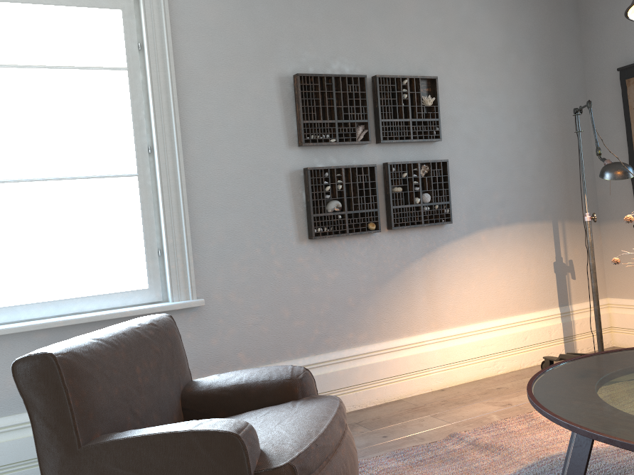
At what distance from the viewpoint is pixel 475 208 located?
425cm

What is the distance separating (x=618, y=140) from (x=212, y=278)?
10.3 ft

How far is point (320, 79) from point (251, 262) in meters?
1.16

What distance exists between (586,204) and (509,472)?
1.69 metres

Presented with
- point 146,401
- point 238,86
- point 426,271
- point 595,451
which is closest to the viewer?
point 146,401

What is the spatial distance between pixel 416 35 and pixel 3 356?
9.99ft

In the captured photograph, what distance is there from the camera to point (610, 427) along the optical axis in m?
1.70

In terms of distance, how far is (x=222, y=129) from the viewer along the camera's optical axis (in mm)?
3452

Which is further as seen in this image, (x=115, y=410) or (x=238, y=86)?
(x=238, y=86)

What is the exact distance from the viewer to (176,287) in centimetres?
329

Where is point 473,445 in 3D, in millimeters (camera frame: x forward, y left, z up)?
(2905, -709, -947)

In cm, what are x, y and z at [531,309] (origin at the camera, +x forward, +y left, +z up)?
(445, -149, -50)

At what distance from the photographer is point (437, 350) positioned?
401cm

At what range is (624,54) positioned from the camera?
4478mm

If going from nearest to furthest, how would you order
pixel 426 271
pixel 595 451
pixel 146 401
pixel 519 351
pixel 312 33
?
pixel 146 401 < pixel 595 451 < pixel 312 33 < pixel 426 271 < pixel 519 351

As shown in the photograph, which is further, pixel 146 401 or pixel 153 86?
pixel 153 86

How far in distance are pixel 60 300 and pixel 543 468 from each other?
232cm

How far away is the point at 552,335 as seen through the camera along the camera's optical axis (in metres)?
4.47

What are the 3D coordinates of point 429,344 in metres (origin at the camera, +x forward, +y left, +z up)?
(4.01, -0.71, -0.68)

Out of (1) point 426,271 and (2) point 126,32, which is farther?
(1) point 426,271

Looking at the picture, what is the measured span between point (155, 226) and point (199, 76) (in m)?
0.85

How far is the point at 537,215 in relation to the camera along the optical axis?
4.51 metres

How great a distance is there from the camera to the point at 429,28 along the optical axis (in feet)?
13.5
